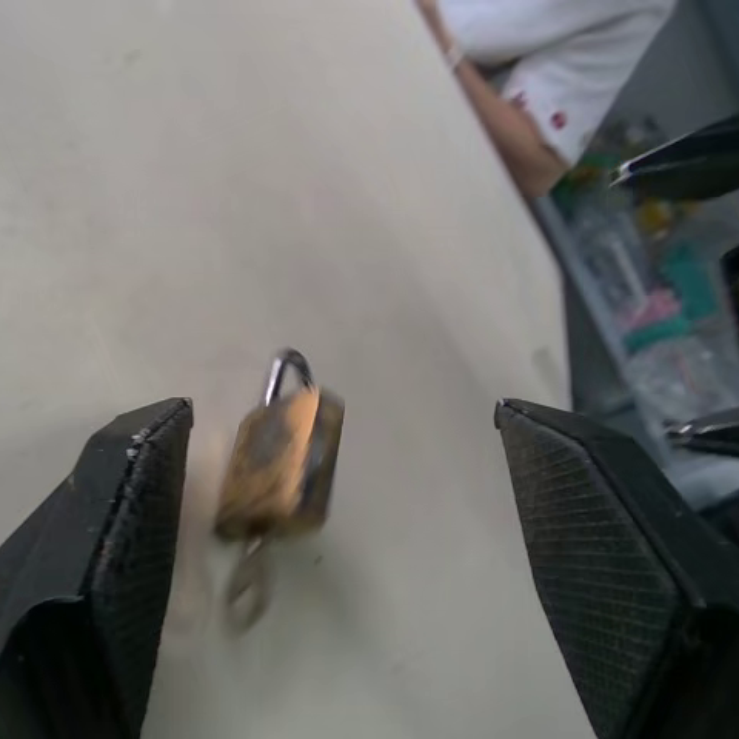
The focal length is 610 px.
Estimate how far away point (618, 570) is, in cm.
6.6
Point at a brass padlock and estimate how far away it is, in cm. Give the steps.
Location: (276, 491)
Endpoints: (226, 478), (328, 507)
Span in the image = √((328 - 226)² + (507 - 478)²) = 106 px
True span ≈ 1.9 cm
Depth = focal length × true span / span in the image = 610 × 1.9 / 106 = 10.9 cm
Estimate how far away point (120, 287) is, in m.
0.117
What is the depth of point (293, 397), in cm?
11.6
